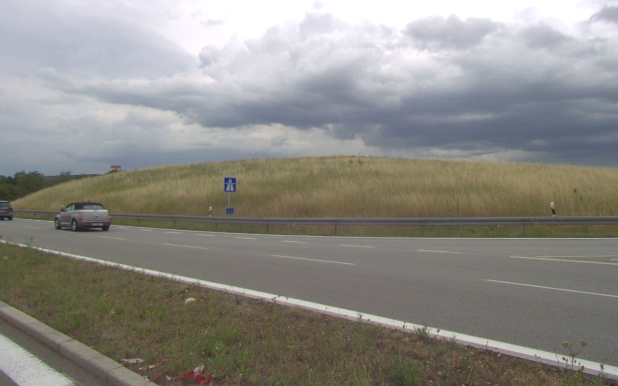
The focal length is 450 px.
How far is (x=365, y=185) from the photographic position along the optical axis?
107ft

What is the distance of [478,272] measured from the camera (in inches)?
352

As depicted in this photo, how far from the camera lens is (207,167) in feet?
199

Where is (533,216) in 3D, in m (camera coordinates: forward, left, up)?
(21.56, -10.87, -1.08)

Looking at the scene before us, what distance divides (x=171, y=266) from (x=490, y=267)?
7040 millimetres

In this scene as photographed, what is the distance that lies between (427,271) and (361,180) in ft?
93.9

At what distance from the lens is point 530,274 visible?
854 cm

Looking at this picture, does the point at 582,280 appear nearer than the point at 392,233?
Yes

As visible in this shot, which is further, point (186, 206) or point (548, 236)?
point (186, 206)

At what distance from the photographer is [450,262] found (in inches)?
415

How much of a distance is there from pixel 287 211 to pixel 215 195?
36.3ft

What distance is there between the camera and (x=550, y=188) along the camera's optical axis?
2496 centimetres

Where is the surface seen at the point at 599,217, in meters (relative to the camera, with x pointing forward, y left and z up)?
(21.06, -13.79, -1.13)

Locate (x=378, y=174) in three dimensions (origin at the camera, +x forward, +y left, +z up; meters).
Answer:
(39.35, -6.14, 1.63)

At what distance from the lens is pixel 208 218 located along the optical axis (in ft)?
104

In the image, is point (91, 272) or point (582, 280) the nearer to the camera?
point (582, 280)

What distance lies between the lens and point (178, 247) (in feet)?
50.3

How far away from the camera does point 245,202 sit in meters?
34.9

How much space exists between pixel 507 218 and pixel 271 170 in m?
31.5

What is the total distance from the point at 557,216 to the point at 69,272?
20622 millimetres

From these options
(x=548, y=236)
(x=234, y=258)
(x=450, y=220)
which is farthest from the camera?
(x=450, y=220)

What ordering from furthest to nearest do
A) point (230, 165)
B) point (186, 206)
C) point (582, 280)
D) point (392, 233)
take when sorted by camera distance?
point (230, 165), point (186, 206), point (392, 233), point (582, 280)

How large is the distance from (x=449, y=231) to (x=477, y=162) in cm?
2774
